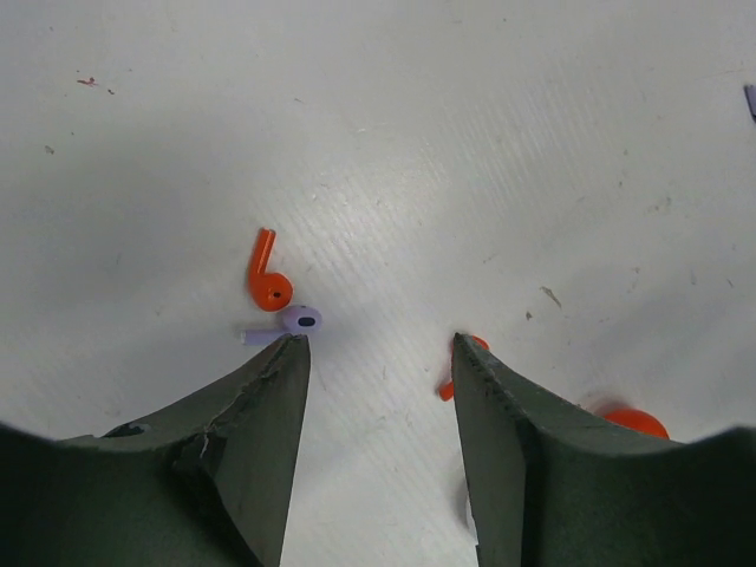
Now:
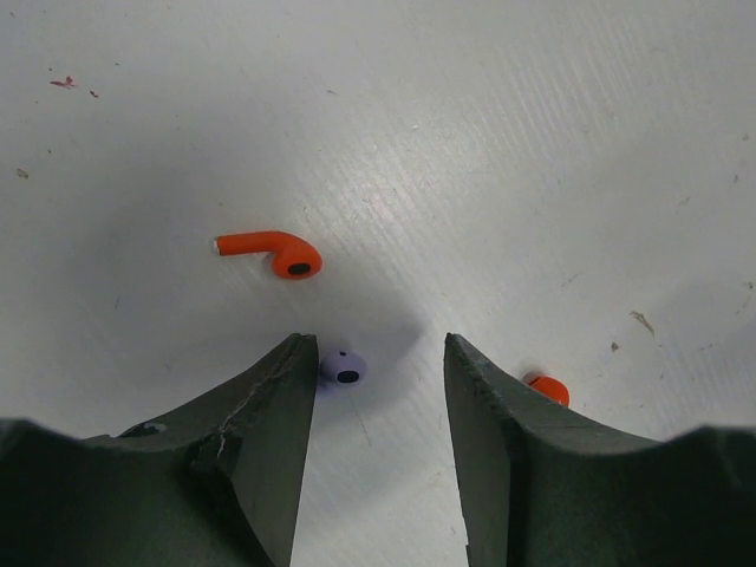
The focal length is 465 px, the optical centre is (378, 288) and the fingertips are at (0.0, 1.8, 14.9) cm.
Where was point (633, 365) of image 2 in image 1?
[544, 332]
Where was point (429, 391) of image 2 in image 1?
[375, 345]
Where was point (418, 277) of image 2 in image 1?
[365, 248]
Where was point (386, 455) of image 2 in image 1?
[337, 398]
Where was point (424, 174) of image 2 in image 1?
[370, 166]
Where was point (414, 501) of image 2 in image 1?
[360, 441]
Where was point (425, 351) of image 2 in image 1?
[372, 311]
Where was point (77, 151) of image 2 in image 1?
[94, 135]
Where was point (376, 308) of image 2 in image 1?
[331, 273]
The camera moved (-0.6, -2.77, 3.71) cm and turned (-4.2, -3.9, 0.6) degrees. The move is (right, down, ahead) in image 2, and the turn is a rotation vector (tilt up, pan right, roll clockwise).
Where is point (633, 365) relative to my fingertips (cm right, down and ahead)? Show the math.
Match in image 1: (544, 332)
Lens distortion: small
With the camera's turn undone = (544, 332) rotated by (4.2, 3.9, -0.6) degrees = (580, 297)
Shift in y = 297 - 365 = -68 px
Pixels from centre = 297 - 288 = 9 px
Depth = (focal length * move down - pixels from centre * move ahead) / shift = (465 * (-2.77) - 9 * 3.71) / (-68) = (-1288.05 - 33.39) / (-68) = -1321.44 / (-68) = 19.4 cm
Right of the camera ≈ 10.8 cm
Down from the camera ≈ 3.3 cm
From the fingertips = (right, down, depth) - fingertips = (10.8, 3.3, 19.4) - (0.0, 1.8, 14.9) = (10.8, 1.5, 4.5) cm
Between the fingers? no
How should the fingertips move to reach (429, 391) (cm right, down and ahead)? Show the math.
Match in image 1: (375, 345)
Lens distortion: small
With the camera's turn undone = (375, 345) rotated by (4.2, 3.9, -0.6) degrees = (407, 311)
Shift in y = 311 - 391 = -80 px
Pixels from centre = 311 - 288 = 23 px
Depth = (focal length * move down - pixels from centre * move ahead) / shift = (465 * (-2.77) - 23 * 3.71) / (-80) = (-1288.05 - 85.33) / (-80) = -1373.38 / (-80) = 17.2 cm
Right of the camera = (x - centre x) * depth / focal length = (429 - 378) * 17.2 / 465 = 1.9 cm
Down from the camera = (y - centre y) * depth / focal length = (391 - 288) * 17.2 / 465 = 3.8 cm
From the fingertips = (right, down, depth) - fingertips = (1.9, 3.8, 17.2) - (0.0, 1.8, 14.9) = (1.9, 2.0, 2.3) cm
Between the fingers? no
